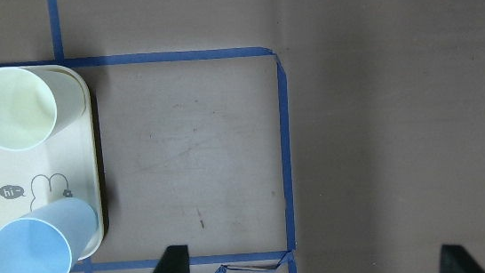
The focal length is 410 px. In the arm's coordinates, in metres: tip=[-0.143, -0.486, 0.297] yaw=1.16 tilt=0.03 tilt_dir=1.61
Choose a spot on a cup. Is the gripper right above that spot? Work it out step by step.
Cup: at (44, 243)
Spot straight below the gripper: (292, 128)
Gap right in the image ≈ -0.277 m
Gap up in the image ≈ -0.117 m
Image right, in the arm's axes = (cos(yaw), sin(yaw)) = (cos(1.16), sin(1.16)) = (0.399, 0.917)
Image up, in the arm's axes = (-sin(yaw), cos(yaw)) = (-0.917, 0.399)
Move = gap right × image right + gap up × image up = -0.277 × (0.399, 0.917) + (-0.117) × (-0.917, 0.399) = (-0.003, -0.301) m
Target = tip + move = (-0.143, -0.486) + (-0.003, -0.301) = (-0.146, -0.787) m
Distance to move = √((-0.003)² + (-0.301)²) = 0.301 m
Lined up (within 0.02 m)? 0.301 ≥ 0.02, so no
